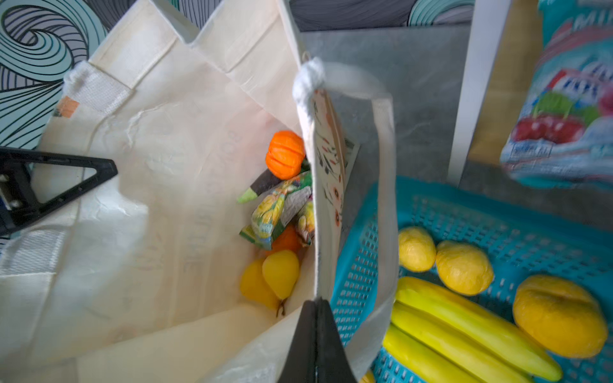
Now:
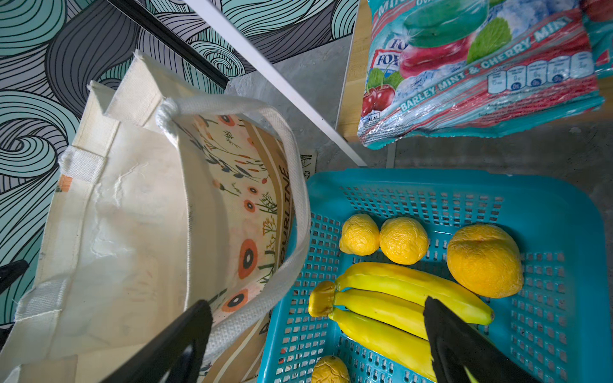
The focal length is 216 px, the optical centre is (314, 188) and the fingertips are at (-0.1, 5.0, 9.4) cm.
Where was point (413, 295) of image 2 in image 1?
[467, 327]
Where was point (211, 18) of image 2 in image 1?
out of view
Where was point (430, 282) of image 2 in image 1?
[490, 320]
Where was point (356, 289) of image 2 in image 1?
[403, 303]
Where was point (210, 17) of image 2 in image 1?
out of view
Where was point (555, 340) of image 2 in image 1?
out of view
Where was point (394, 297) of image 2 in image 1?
[443, 323]
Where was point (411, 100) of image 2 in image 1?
[609, 147]
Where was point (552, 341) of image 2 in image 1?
out of view
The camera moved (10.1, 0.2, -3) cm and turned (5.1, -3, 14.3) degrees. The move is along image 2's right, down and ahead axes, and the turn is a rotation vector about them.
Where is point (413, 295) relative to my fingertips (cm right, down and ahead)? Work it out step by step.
In image 1: (467, 327)
Lens distortion: small
Without the rotation = (467, 327) rotated by (-5.1, 3, -14.3) degrees = (530, 314)
Disparity in x = 530 - 413 = 117 px
Pixels from centre = 530 - 314 = 216 px
Depth = (focal length · move right - pixels from centre · move ahead) / disparity = (216 · 10.1 - 216 · (-3)) / 117 = (2181.6 - (-648)) / 117 = 2829.6 / 117 = 24.2 cm
Right of the camera ≈ 11.1 cm
Down from the camera ≈ 11.2 cm
Offset = (right, down, depth) - fingertips = (11.1, 11.2, 24.2) - (-0.1, 5.0, 9.4) = (11.2, 6.2, 14.8) cm
If I closed now, would that point be between the fingertips? no
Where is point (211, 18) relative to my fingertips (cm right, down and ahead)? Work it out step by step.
In image 1: out of view, so can't triangulate
Depth ≈ 11.2 cm
Right of the camera ≈ -5.4 cm
Down from the camera ≈ -8.3 cm
Offset = (right, down, depth) - fingertips = (-5.4, -8.3, 11.2) - (-0.1, 5.0, 9.4) = (-5.3, -13.3, 1.8) cm
If I closed now, would that point be between the fingertips? no
